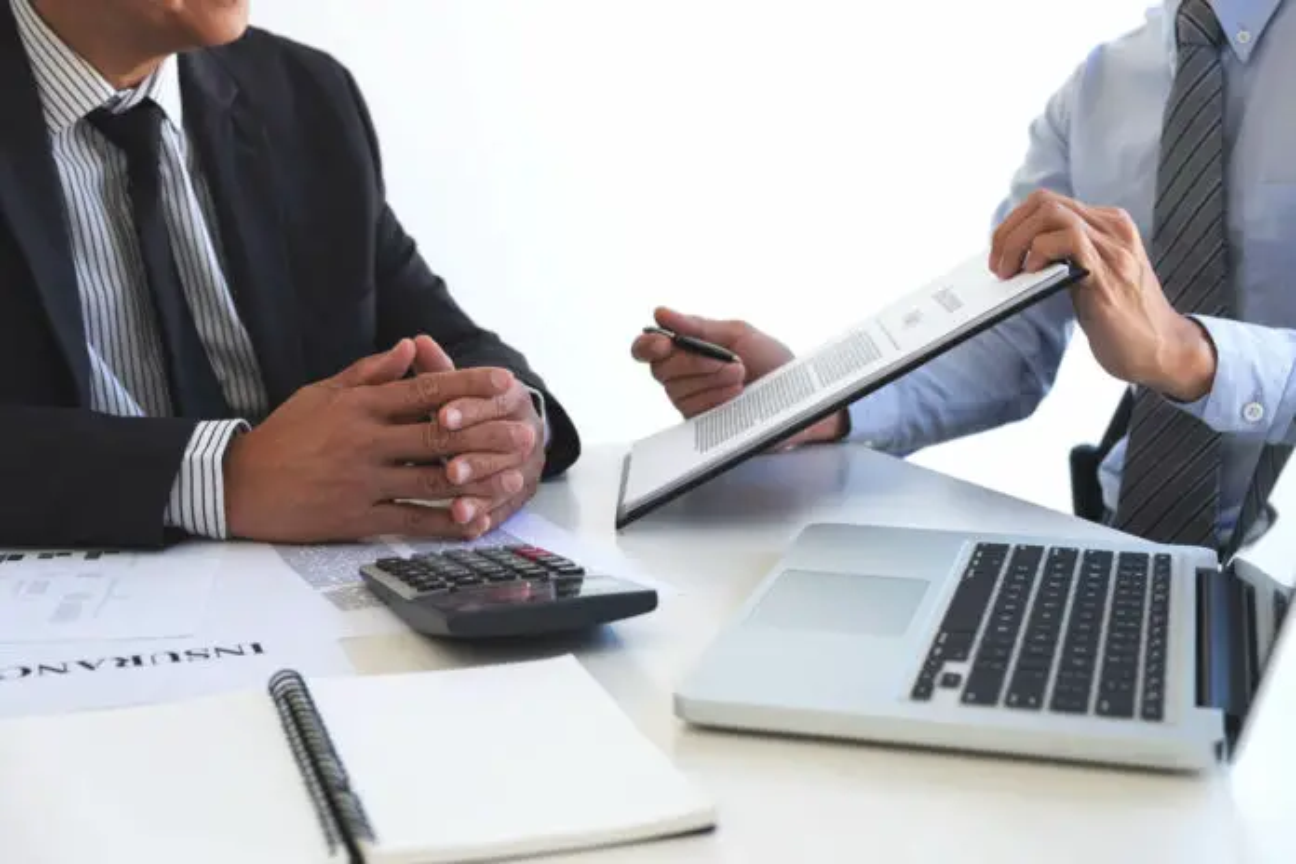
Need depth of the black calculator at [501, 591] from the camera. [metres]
0.97 m.

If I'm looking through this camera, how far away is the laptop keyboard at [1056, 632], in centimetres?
90 cm.

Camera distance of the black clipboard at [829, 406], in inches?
43 in.

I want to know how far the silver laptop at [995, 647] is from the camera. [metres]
0.89 m.

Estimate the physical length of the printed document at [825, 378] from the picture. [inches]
11 in.

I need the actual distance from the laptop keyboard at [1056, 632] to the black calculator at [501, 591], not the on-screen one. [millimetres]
251 mm.

